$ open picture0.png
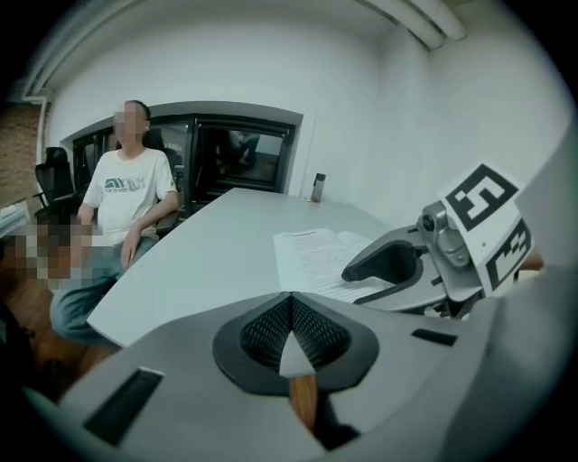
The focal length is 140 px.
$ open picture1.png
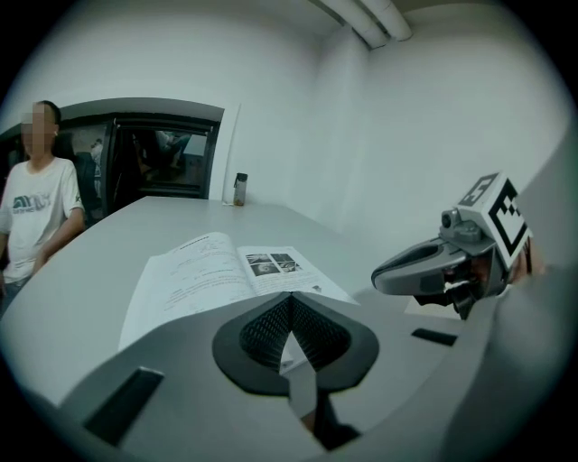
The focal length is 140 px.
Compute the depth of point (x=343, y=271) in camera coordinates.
About 328 millimeters from the camera.

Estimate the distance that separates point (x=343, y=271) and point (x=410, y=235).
About 559 millimeters apart.

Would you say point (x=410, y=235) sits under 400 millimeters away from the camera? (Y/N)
N

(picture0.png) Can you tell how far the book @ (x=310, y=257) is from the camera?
Roughly 281 millimeters.

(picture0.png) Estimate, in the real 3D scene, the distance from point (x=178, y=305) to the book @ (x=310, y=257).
They're about 243 millimeters apart.

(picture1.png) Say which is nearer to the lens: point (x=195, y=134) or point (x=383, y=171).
Point (x=383, y=171) is nearer the lens.

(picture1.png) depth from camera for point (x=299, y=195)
Estimated at 1015 millimeters.

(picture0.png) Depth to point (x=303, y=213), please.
It's 620 millimeters away.

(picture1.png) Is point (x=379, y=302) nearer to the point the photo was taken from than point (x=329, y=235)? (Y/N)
Y

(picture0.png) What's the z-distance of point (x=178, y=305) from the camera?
About 134 millimeters.

